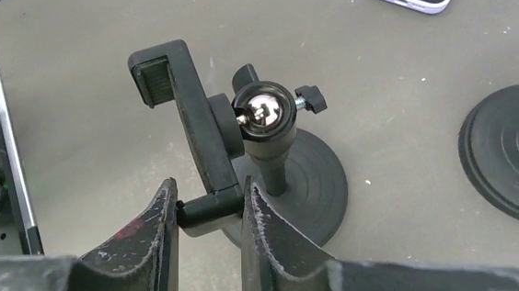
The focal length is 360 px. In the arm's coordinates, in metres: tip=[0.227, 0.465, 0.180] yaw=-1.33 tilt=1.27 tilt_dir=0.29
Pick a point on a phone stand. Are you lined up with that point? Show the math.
Phone stand: pixel (489, 132)
Going straight down, the gripper lands at: (215, 188)
Error right in the picture ≈ 0.188 m
Error up in the picture ≈ 0.071 m
Picture right, in the arm's axes = (cos(yaw), sin(yaw)) = (cos(-1.33), sin(-1.33)) = (0.238, -0.971)
Picture up, in the arm's axes = (-sin(yaw), cos(yaw)) = (0.971, 0.238)
Move = error right * picture right + error up * picture up = 0.188 * (0.238, -0.971) + 0.071 * (0.971, 0.238) = (0.114, -0.166) m
New position = tip + move = (0.227, 0.465) + (0.114, -0.166) = (0.341, 0.299) m
Distance to move = sqrt(0.114^2 + (-0.166)^2) = 0.201 m
Lined up (within 0.02 m)? 0.201 >= 0.02, so no
